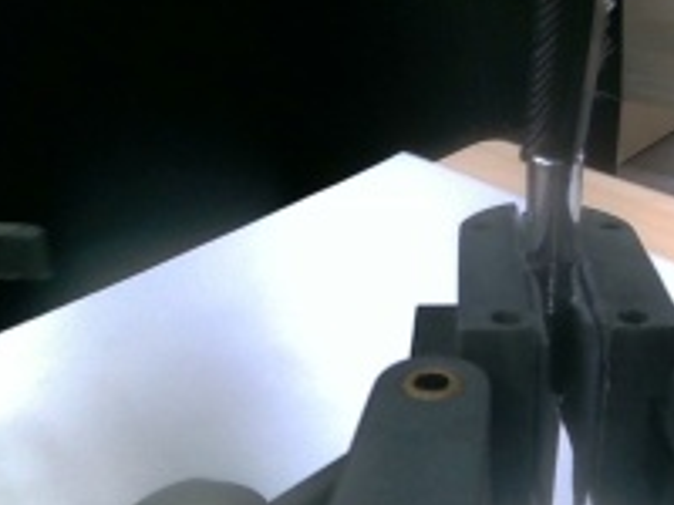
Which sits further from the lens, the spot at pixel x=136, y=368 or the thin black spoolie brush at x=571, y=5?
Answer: the spot at pixel x=136, y=368
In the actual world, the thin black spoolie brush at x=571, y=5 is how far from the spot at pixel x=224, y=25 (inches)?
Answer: 51.2 in
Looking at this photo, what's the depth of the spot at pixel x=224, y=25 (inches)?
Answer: 51.3 in
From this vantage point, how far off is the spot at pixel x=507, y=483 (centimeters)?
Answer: 8.0 cm
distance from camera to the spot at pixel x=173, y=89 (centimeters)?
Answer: 127.2 cm
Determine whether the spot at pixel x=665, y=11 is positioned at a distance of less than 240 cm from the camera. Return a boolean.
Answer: true
